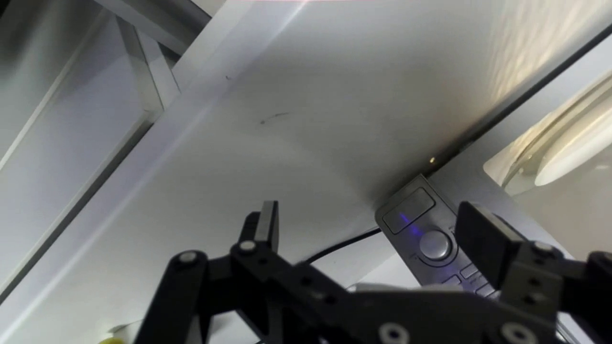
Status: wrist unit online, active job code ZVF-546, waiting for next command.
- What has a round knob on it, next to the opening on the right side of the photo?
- A silver control panel
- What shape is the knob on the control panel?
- Round
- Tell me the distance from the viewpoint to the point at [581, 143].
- 44.1 centimetres.
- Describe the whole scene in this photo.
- The camera looks at a tilted view of pale grey and white surfaces, with the black parts of a gripper along the bottom. On the right are a silver control panel and an opening with a rounded, pale object inside. A dark cable and a bit of something yellow-green are also visible near the bottom.
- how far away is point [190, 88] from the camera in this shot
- 20.5 centimetres.
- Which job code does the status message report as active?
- ZVF-546
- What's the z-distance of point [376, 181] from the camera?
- 38.0 centimetres.
